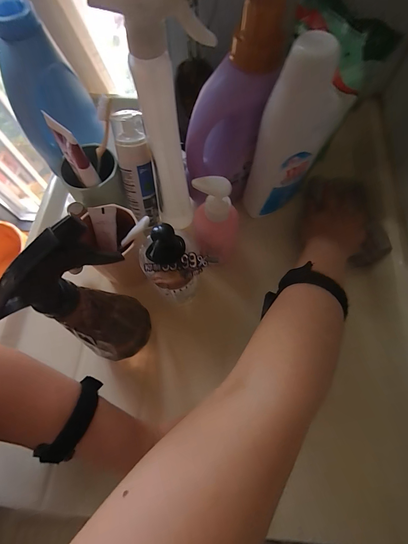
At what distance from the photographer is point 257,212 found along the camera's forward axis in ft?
1.409

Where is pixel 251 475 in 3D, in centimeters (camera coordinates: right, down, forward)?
(2.6, 11.1, 14.3)

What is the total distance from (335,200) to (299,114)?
0.648ft

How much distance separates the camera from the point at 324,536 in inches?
12.23

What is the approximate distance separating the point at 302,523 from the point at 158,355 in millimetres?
267

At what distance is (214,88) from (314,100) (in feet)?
0.363

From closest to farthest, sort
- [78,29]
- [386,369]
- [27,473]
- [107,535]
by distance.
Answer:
[107,535], [27,473], [386,369], [78,29]

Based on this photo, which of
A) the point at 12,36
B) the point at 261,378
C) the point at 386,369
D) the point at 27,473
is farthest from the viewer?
the point at 386,369

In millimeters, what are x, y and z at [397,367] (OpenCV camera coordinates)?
(270, 134, 367)

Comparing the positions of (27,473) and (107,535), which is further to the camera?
(27,473)

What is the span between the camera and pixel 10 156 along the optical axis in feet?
3.466

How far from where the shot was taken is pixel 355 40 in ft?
0.928

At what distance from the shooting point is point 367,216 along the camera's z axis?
0.413m

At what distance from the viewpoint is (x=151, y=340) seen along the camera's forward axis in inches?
15.09

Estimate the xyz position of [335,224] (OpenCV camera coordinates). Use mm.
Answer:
(202, -73, 404)

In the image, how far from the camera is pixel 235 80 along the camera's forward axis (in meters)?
0.285

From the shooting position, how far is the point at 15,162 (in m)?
1.091

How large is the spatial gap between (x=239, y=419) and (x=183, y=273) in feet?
0.533

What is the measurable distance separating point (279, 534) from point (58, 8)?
0.768 m

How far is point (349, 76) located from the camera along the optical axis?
292mm

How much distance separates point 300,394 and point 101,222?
0.297 m

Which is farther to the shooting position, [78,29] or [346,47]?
[78,29]

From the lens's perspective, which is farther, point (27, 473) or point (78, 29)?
point (78, 29)
